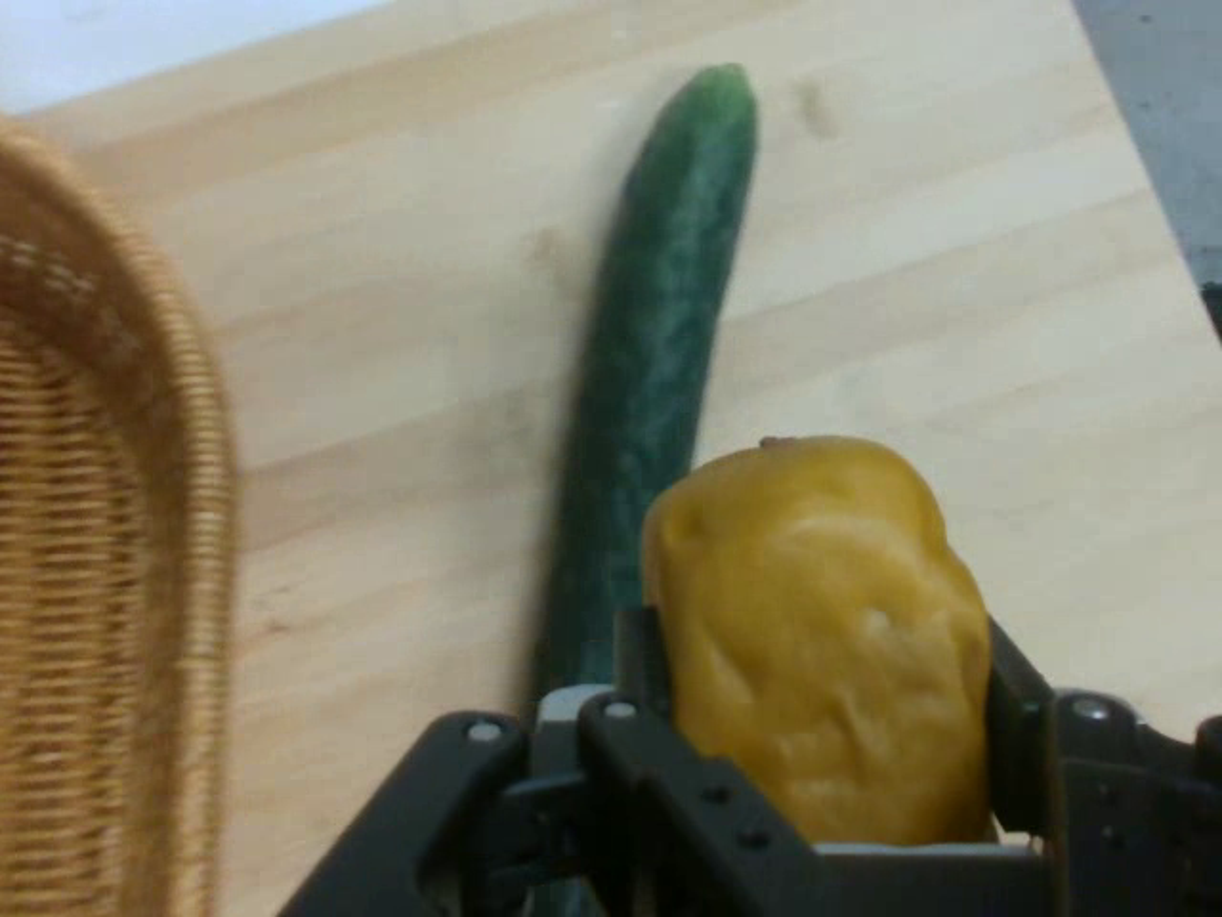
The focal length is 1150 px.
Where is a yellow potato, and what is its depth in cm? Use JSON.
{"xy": [821, 631], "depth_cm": 14.5}
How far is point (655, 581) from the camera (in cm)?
16.4
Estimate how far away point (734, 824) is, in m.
0.10
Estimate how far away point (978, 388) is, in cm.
35.9
